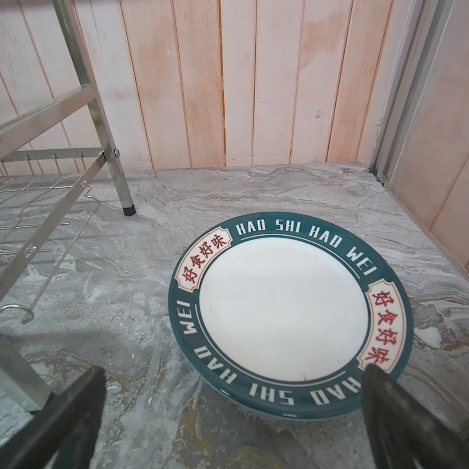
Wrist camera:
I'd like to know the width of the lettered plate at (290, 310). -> Approx. 18.9 cm.
